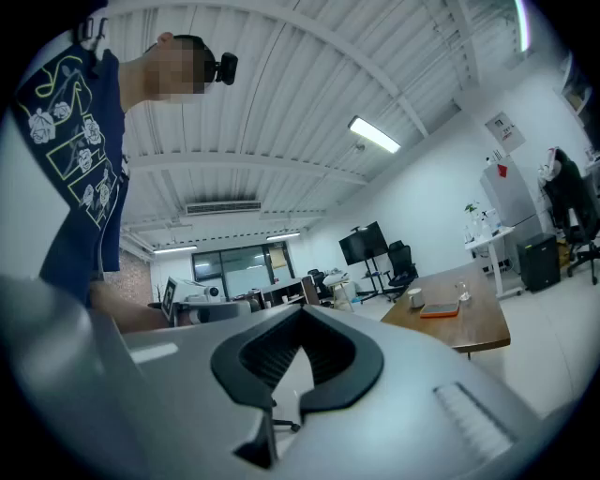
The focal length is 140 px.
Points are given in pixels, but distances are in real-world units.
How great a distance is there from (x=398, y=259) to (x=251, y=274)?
419.7 centimetres

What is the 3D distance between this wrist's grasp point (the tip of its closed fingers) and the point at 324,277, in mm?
3569

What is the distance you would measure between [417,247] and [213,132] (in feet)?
12.482

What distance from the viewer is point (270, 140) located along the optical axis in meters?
1.716

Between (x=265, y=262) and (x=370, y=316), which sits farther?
(x=265, y=262)

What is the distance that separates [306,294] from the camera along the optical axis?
2.204 metres

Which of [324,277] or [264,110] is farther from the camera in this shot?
[324,277]

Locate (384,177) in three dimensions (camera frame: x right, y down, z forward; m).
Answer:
(1.873, -1.339, 2.811)

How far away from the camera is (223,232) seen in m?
3.907

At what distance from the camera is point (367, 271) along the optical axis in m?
3.195

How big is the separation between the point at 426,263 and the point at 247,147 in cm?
365.6

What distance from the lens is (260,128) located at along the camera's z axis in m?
1.503

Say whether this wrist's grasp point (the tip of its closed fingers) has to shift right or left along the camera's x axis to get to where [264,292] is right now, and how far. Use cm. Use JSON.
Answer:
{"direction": "left", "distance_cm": 50.6}

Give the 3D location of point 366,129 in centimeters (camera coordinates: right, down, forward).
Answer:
(79.4, -133.1, 142.6)

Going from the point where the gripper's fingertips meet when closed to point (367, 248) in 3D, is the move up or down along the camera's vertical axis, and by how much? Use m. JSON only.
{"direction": "down", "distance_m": 0.231}

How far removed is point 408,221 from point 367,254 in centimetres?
115.2

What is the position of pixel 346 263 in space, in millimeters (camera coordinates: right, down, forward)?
(1289, 802, 3987)

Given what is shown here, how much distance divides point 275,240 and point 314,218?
1.559 meters

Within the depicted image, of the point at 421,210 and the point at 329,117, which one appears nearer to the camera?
the point at 329,117

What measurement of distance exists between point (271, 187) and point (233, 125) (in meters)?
1.458

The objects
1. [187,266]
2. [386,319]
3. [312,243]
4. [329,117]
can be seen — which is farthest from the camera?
[312,243]

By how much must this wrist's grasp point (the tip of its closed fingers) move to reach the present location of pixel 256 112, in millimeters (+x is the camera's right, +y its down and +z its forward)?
(-523, -1480, 1173)

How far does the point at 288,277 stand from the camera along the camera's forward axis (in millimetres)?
4673

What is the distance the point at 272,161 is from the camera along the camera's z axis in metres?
1.988

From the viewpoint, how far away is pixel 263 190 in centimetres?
276.3

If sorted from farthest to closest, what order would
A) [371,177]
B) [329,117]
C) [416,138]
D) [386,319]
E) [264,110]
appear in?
1. [371,177]
2. [416,138]
3. [329,117]
4. [264,110]
5. [386,319]

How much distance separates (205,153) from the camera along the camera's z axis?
1515 mm
